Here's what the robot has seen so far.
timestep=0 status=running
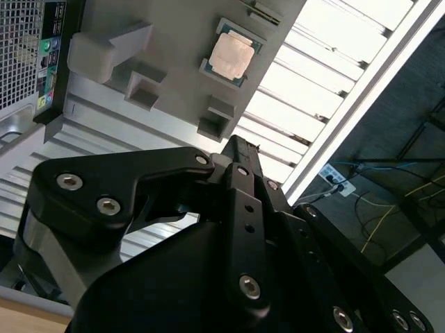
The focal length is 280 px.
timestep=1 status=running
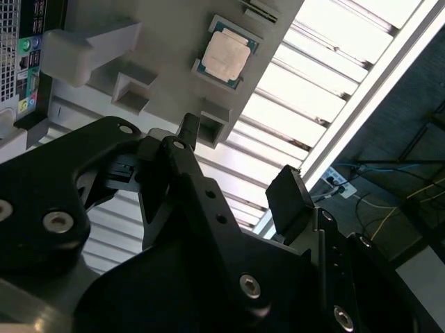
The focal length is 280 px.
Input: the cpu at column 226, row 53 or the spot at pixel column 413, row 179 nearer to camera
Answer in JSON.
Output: {"answer": "cpu at column 226, row 53"}
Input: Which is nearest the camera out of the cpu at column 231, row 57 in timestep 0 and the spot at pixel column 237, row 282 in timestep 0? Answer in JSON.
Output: {"answer": "spot at pixel column 237, row 282 in timestep 0"}
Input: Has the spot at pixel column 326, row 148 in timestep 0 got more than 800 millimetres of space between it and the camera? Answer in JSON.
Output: {"answer": false}
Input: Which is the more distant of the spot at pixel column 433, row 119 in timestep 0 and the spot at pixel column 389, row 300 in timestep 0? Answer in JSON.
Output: {"answer": "spot at pixel column 433, row 119 in timestep 0"}
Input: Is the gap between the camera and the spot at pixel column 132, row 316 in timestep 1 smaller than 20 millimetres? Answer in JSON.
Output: {"answer": false}
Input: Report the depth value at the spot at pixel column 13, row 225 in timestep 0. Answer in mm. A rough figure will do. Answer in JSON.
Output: {"answer_mm": 493}
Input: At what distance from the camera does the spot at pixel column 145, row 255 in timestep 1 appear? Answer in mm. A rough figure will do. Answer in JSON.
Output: {"answer_mm": 68}
